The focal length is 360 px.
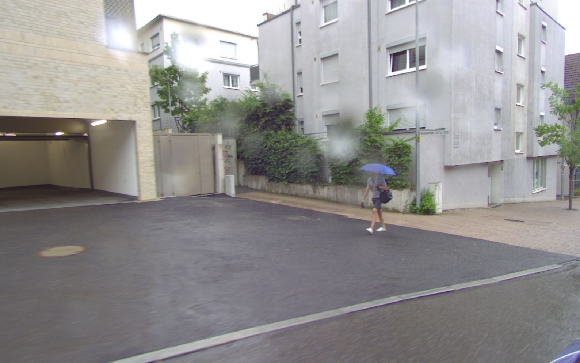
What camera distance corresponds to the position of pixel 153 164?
1213cm

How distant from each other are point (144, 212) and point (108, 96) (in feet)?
13.1

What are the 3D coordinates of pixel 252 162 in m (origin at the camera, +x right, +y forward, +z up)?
(-1.97, 19.05, 0.97)

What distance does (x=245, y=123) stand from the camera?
1957 cm

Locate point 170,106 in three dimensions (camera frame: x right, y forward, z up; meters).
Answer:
(-9.68, 28.78, 5.79)

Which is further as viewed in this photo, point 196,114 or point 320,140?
point 196,114

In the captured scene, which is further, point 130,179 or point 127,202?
point 130,179

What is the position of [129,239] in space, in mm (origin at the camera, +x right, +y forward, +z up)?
(-3160, 6938, -1104)

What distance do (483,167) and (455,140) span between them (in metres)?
4.05

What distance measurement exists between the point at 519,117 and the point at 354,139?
12523 mm

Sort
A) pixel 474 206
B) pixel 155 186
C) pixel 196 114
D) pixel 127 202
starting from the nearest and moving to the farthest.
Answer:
pixel 127 202 < pixel 155 186 < pixel 474 206 < pixel 196 114

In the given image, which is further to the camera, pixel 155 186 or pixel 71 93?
pixel 155 186

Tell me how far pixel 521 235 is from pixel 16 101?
45.8ft

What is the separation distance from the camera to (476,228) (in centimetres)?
1072

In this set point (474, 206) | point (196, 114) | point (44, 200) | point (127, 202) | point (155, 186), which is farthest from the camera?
point (196, 114)

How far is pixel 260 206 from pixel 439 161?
764 cm

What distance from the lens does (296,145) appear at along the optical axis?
16.9 meters

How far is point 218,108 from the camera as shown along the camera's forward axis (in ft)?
71.2

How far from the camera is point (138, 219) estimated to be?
8.76 metres

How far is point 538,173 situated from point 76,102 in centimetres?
2749

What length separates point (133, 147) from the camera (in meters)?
12.0

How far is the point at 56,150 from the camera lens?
62.2 feet

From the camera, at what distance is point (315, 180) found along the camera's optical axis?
1663 cm
